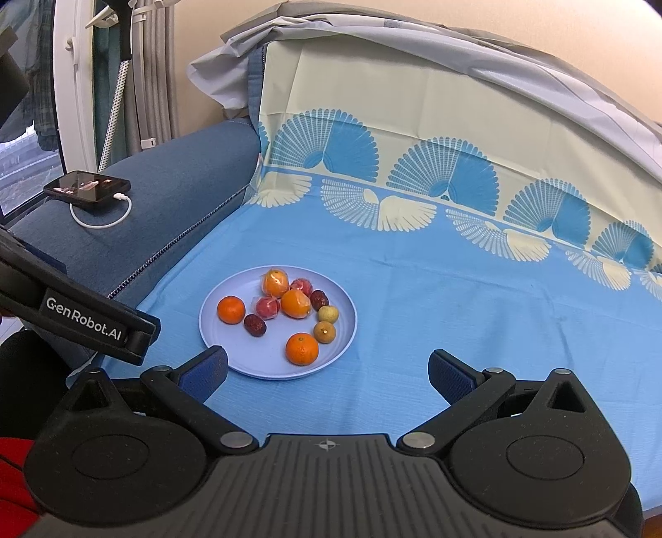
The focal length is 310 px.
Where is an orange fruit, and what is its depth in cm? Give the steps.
Location: (302, 350)
Edge pixels: (285, 349), (318, 349)
Size in the image = 318 - 285 = 33 px
Real size ~ 3.7 cm
Depth = focal length * real size / size in the image = 310 * 3.7 / 33 = 34.8 cm
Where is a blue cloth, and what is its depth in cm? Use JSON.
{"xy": [424, 290], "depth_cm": 47.6}
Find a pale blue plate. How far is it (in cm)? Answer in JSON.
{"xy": [256, 357], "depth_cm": 35.0}
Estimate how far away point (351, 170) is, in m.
0.707
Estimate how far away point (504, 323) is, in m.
0.420
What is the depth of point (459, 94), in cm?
57.4
